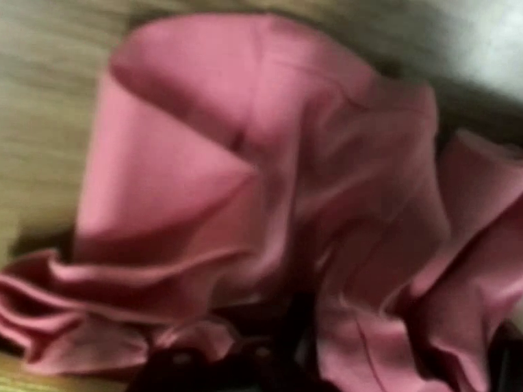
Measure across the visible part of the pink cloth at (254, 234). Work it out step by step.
Real size ≈ 10.8 cm
Edge pixels: (88, 164), (491, 335)
Size in pixels = √((491 − 88)² + (335 − 164)²) = 438 px
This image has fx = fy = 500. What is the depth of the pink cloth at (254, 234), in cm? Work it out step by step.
Depth = focal length × real size ÷ size in pixels = 500 × 10.8 ÷ 438 = 12.3 cm
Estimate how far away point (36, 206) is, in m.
0.113
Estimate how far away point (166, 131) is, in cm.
9.9
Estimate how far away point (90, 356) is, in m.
0.129
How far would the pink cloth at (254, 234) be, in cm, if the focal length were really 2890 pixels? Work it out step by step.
Depth = focal length × real size ÷ size in pixels = 2890 × 10.8 ÷ 438 = 71.3 cm
